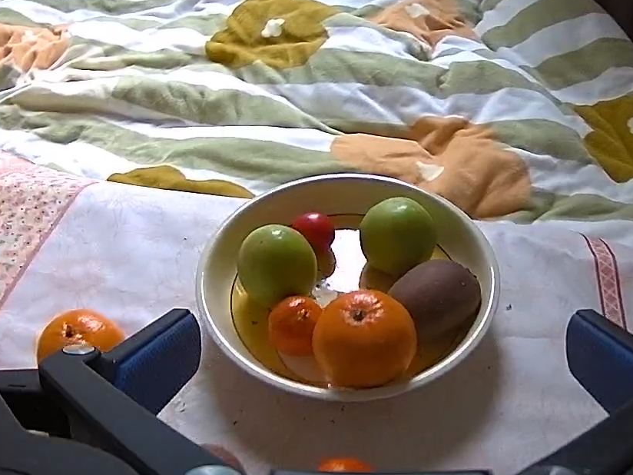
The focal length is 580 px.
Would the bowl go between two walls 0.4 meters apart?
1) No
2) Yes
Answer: 2
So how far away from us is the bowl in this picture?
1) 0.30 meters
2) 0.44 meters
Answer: 2
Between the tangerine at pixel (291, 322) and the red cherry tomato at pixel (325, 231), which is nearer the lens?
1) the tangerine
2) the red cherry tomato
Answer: 1
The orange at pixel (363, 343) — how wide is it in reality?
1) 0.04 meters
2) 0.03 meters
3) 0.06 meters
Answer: 3
